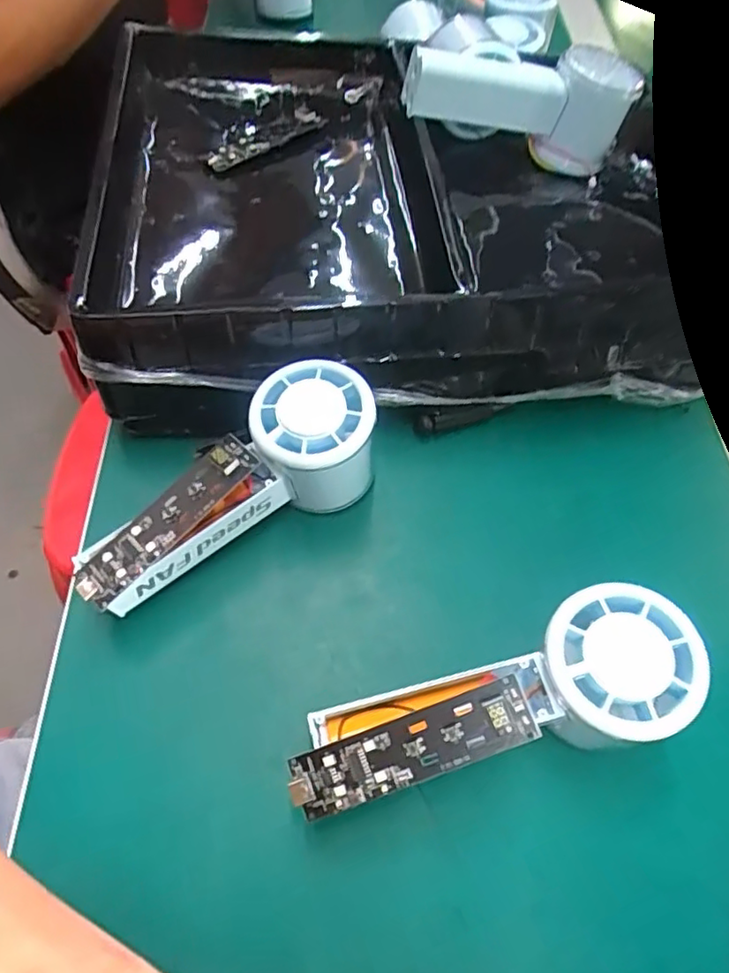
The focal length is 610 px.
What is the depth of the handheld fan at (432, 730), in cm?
24.5
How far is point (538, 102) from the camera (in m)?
0.372
